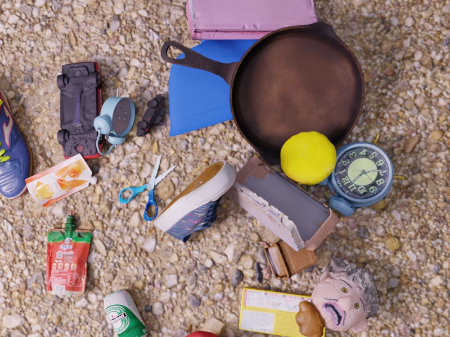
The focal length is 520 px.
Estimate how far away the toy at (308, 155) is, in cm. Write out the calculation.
Endpoints: (280, 158), (336, 158)
Physical size ≈ 9.6 cm
Size in pixels = 336 - 280 = 56 px
Distance = focal length · physical size / size in pixels = 520 · 9.6 / 56 = 89.1 cm
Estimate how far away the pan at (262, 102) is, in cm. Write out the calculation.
Endpoints: (162, 59), (356, 59)
Physical size ≈ 33.6 cm
Size in pixels = 356 - 162 = 194 px
Distance = focal length · physical size / size in pixels = 520 · 33.6 / 194 = 90.1 cm
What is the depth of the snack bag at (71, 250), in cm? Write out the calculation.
Endpoints: (70, 214), (66, 295)
Physical size ≈ 15.5 cm
Size in pixels = √((70 - 66)² + (295 - 214)²) = 81 px
Distance = focal length · physical size / size in pixels = 520 · 15.5 / 81 = 99.5 cm
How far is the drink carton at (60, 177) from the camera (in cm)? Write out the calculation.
Endpoints: (30, 195), (89, 167)
Physical size ≈ 12.6 cm
Size in pixels = √((89 - 30)² + (195 - 167)²) = 65 px
Distance = focal length · physical size / size in pixels = 520 · 12.6 / 65 = 100.8 cm
